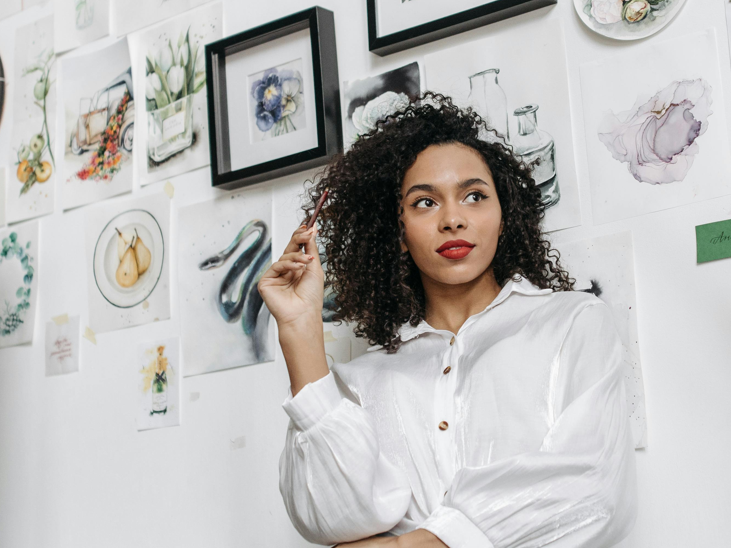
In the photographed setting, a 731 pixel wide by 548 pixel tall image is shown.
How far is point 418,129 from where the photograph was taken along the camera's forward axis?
64.8 inches

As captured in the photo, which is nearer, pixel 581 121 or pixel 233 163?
pixel 581 121

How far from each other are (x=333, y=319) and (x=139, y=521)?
0.66 meters

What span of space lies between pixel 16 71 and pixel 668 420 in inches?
63.9

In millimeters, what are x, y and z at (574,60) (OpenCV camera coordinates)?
(305, -312, 1688)

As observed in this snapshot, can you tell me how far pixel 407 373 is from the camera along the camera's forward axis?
1543 mm

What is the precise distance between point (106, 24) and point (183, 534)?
101cm

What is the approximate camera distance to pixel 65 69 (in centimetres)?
242

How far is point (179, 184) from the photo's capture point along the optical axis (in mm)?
2162

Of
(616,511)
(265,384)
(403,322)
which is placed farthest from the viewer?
(265,384)

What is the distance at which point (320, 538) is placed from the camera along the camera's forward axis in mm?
1461

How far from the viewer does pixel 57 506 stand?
7.50 feet

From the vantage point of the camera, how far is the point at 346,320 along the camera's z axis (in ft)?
5.51

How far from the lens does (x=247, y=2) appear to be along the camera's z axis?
83.7 inches

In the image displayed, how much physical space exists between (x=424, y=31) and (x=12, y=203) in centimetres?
107

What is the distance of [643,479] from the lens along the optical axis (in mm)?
1552

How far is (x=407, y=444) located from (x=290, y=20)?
832mm

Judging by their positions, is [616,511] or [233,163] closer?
[616,511]

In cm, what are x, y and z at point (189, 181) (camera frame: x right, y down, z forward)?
(-32, -17, 215)

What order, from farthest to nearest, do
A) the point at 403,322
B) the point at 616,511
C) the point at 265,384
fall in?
the point at 265,384 > the point at 403,322 > the point at 616,511

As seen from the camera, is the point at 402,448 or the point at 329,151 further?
the point at 329,151

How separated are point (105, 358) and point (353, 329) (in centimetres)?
63

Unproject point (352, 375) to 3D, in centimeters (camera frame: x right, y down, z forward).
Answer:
(-2, 13, 158)
